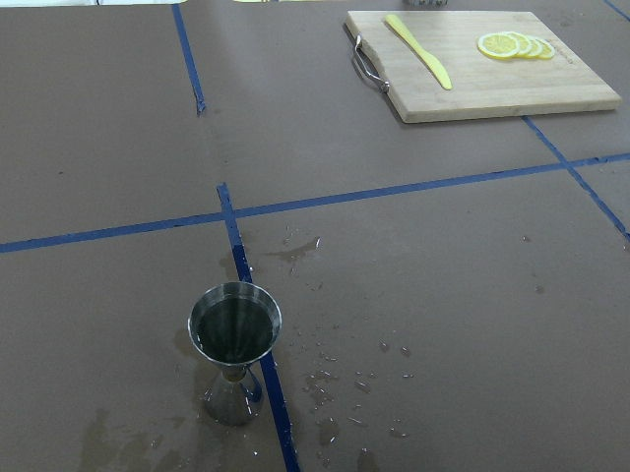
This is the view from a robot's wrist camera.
[request] Which has the lower depth value, the spot at pixel x=15, y=279 or the spot at pixel x=459, y=210?
[reply] The spot at pixel x=15, y=279.
[request] Give me the depth of the spot at pixel x=385, y=343. Measure in metres. Roughly is fine.
[reply] 0.37 m.
[request] Tell me which of the spot at pixel x=94, y=106 and the spot at pixel x=181, y=309 is more distant from the lens.
[reply] The spot at pixel x=94, y=106.
[request] does the spot at pixel x=393, y=318 sit further than 0.24 m away from the lens
[reply] Yep.
[request] Give the 3D distance separating the spot at pixel x=459, y=210 and the spot at pixel x=4, y=266. Measure in metres. Roughly is fine.
[reply] 0.41 m.
[request] What's the z-distance of the spot at pixel x=4, y=266 from the camera in metres? Roughly is fine.
[reply] 0.37 m.
